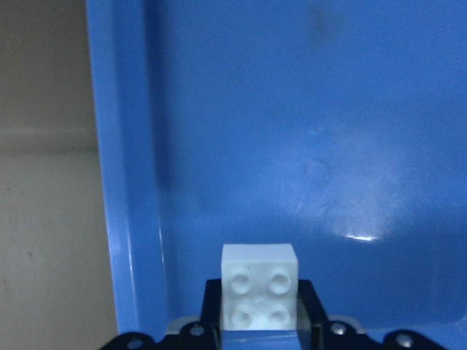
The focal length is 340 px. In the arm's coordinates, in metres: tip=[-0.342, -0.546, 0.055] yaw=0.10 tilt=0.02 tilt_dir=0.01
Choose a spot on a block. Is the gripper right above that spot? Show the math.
Block: at (260, 273)
Where the gripper would land: (261, 297)
Gap right in the image ~ -0.001 m
Gap up in the image ~ 0.018 m
Image right, in the arm's axes = (cos(yaw), sin(yaw)) = (cos(0.10), sin(0.10)) = (0.995, 0.100)
Image up, in the arm's axes = (-sin(yaw), cos(yaw)) = (-0.100, 0.995)
Move = gap right * image right + gap up * image up = -0.001 * (0.995, 0.100) + 0.018 * (-0.100, 0.995) = (-0.003, 0.018) m
Goal = tip + move = (-0.342, -0.546) + (-0.003, 0.018) = (-0.345, -0.528) m
Length of the move = sqrt((-0.003)**2 + 0.018**2) = 0.018 m
Lined up (within 0.02 m)? 0.018 < 0.02, so yes
